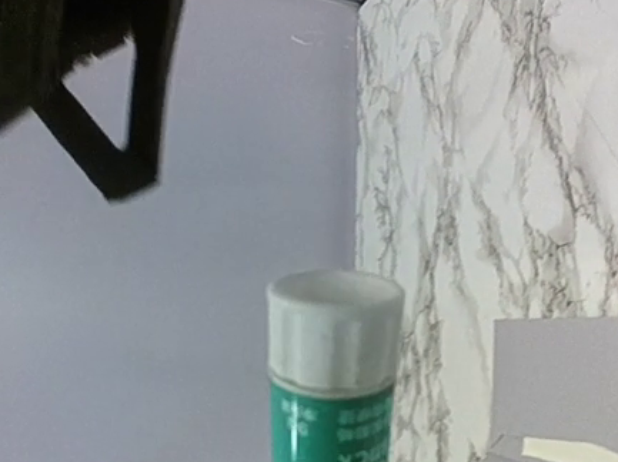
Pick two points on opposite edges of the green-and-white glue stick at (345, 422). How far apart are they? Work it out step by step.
True size: about 1.7 cm
Edges: (271, 422), (390, 422)
Apparent size = 390 - 271 = 119 px
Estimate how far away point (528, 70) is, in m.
0.335
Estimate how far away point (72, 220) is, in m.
0.585
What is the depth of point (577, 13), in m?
0.278
